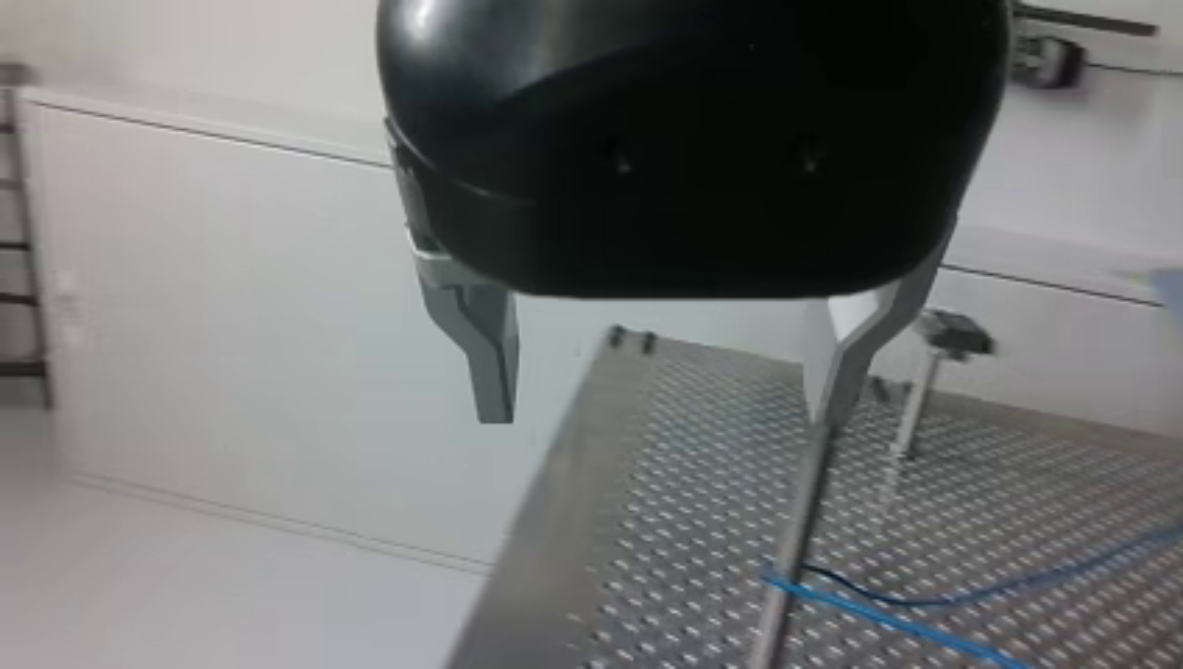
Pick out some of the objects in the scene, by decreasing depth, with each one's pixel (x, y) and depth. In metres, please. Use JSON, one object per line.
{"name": "white cabinet", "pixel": [246, 327], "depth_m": 1.403}
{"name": "white cabinet", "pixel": [1064, 352], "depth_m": 1.194}
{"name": "metal rod", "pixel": [916, 400], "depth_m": 0.633}
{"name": "metal rod", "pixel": [813, 469], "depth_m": 0.315}

